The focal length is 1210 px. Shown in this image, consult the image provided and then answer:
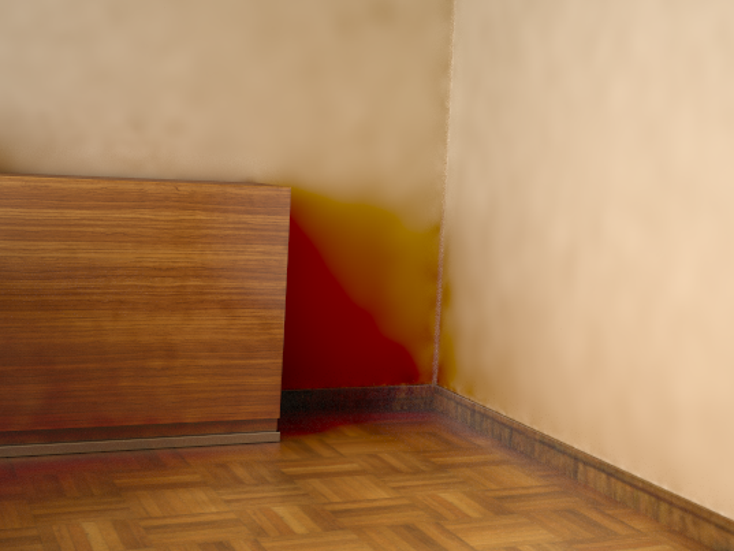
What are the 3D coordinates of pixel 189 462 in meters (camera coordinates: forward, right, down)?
(4.05, -0.57, 0.60)

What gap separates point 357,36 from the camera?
15.6 ft

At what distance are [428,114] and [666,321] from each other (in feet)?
5.69

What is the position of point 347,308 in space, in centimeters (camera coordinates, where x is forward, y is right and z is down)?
(486, -7, 13)

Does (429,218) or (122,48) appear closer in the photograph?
(122,48)

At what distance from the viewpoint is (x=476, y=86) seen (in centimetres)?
469

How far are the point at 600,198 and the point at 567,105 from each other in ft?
1.27

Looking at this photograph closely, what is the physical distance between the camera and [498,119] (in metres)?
4.51

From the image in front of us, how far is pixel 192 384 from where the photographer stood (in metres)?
4.22

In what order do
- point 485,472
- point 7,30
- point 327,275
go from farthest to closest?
point 327,275 > point 7,30 > point 485,472

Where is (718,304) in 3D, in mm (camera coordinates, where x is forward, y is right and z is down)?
(3256, 963, 81)

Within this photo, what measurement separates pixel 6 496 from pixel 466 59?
92.6 inches

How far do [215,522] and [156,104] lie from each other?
5.72 feet

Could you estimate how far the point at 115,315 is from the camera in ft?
13.5

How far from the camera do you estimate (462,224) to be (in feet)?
15.8

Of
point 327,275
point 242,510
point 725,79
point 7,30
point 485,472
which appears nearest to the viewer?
point 725,79

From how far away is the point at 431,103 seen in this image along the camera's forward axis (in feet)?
16.1

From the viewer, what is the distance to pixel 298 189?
15.5ft

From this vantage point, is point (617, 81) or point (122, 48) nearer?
point (617, 81)

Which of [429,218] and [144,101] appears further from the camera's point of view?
[429,218]

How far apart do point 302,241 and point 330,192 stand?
0.22m

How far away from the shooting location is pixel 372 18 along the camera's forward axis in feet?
15.6

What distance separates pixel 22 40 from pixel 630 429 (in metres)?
2.48
